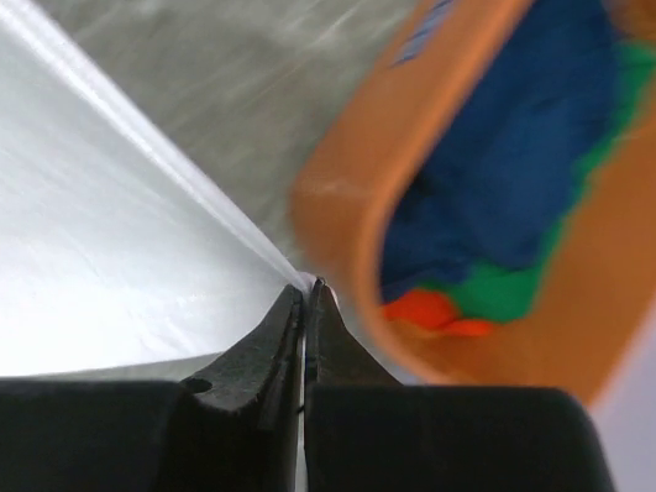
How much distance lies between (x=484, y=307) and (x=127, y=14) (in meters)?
0.369

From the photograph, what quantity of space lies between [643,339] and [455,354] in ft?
0.486

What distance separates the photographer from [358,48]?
1.274 feet

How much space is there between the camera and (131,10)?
0.313 m

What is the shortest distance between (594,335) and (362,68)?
0.957 feet

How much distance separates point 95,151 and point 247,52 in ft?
0.431

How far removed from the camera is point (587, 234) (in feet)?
1.488

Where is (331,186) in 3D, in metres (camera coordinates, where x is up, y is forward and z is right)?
(0.039, 0.319, 0.002)

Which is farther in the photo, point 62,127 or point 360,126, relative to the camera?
point 360,126

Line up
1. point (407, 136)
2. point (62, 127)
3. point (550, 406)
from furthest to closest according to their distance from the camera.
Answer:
point (62, 127), point (407, 136), point (550, 406)

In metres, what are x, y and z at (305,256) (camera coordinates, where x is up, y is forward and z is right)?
(-0.009, 0.407, -0.019)

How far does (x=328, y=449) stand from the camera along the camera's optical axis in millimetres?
32

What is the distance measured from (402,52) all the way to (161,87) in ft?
0.573

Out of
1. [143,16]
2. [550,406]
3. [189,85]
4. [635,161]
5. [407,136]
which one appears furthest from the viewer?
[635,161]

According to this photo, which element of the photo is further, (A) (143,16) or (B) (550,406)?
(A) (143,16)

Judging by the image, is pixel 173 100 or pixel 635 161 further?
pixel 635 161

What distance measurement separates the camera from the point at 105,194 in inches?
11.99

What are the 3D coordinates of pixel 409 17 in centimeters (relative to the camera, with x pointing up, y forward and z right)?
(18.8, 39.4, 6.7)

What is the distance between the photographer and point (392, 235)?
34.6 centimetres

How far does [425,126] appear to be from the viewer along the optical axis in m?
0.253

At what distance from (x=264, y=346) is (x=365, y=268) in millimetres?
159

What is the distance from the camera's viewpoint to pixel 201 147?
0.356 m

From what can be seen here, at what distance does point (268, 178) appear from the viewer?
0.385 metres
